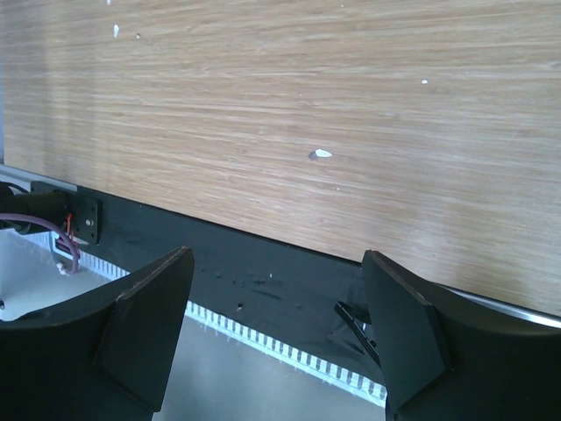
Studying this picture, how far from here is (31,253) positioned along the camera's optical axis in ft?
2.078

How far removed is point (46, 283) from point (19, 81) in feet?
1.186

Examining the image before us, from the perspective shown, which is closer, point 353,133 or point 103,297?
point 103,297

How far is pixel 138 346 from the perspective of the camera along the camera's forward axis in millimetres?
91

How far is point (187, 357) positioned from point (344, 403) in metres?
0.216

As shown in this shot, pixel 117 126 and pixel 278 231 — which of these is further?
pixel 117 126

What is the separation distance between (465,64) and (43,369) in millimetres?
298

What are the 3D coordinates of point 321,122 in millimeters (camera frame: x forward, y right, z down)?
(319, 37, -82)

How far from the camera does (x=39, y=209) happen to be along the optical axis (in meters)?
0.495

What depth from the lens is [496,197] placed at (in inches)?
10.01

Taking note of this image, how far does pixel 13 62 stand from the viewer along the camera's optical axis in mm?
600

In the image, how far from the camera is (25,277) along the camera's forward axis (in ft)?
2.152

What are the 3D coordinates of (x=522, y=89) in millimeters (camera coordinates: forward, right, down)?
(239, 170, -85)

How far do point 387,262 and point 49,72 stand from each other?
0.640 meters

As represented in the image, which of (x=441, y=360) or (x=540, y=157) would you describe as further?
(x=540, y=157)

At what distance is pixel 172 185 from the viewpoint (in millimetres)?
431

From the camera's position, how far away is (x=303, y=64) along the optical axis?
1.055 feet

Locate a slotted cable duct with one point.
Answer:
(289,352)
